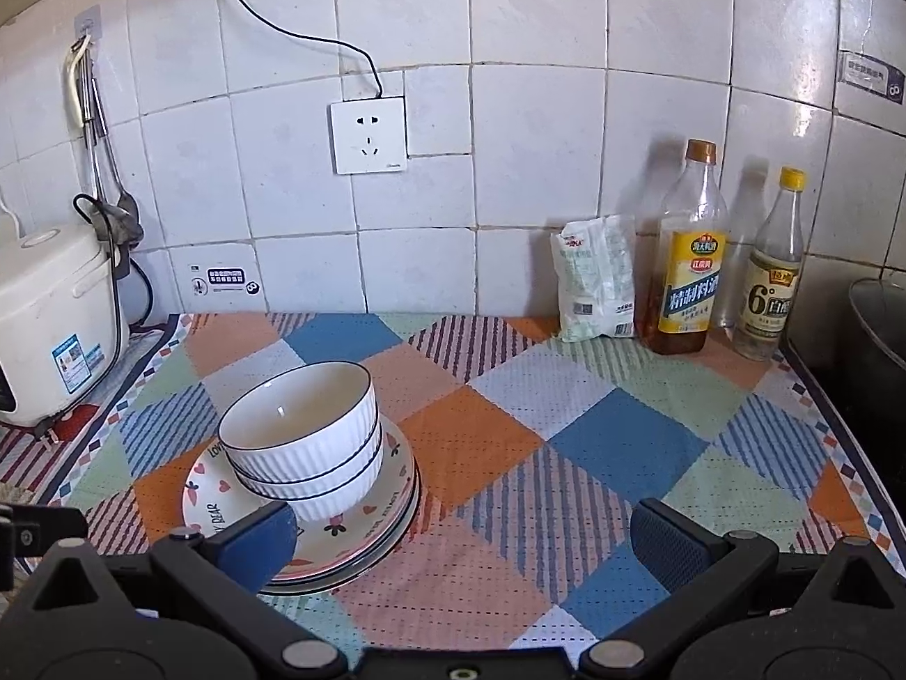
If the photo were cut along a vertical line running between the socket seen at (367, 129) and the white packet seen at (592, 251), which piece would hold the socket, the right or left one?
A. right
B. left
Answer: B. left
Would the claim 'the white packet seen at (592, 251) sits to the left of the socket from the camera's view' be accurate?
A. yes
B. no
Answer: B. no
